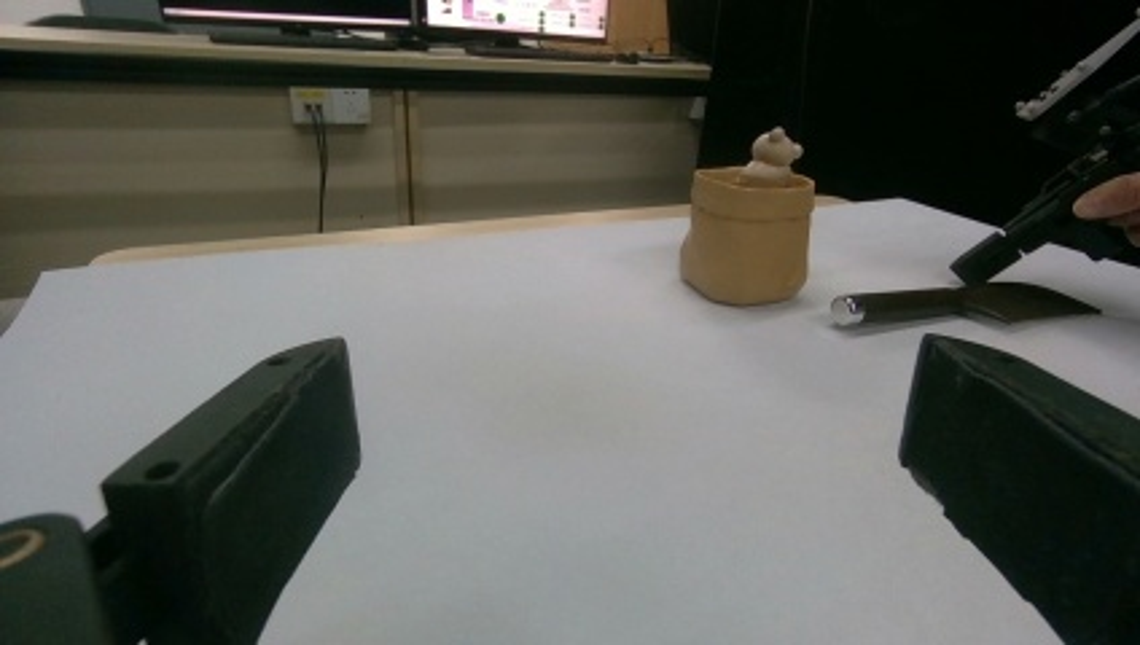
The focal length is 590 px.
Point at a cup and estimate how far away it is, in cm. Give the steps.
Position in the image: (746, 235)
Edge pixels: (741, 305), (751, 184)
Apparent size = sqrt((751 - 741)^2 + (305 - 184)^2) = 121 px
Actual size: about 7.6 cm
Depth = focal length * actual size / apparent size = 590 * 7.6 / 121 = 37.1 cm
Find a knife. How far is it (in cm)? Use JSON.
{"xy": [969, 305], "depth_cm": 38.7}
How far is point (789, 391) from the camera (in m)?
0.293
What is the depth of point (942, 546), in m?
0.208
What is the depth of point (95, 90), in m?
1.138
